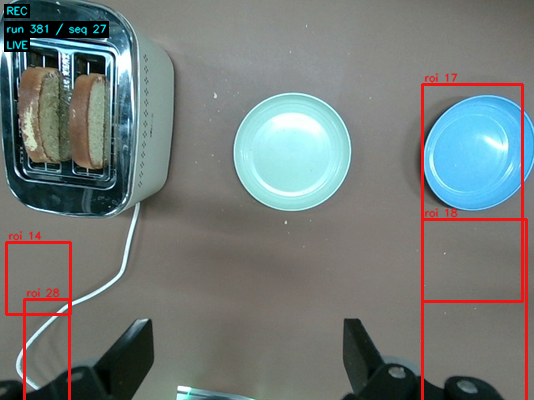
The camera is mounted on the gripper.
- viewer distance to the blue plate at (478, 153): 57 cm
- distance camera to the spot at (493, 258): 62 cm
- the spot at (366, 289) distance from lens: 63 cm
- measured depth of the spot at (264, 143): 56 cm
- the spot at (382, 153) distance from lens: 57 cm
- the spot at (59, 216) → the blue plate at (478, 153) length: 76 cm
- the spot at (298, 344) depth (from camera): 65 cm
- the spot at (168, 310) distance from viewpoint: 63 cm
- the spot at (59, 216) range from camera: 58 cm
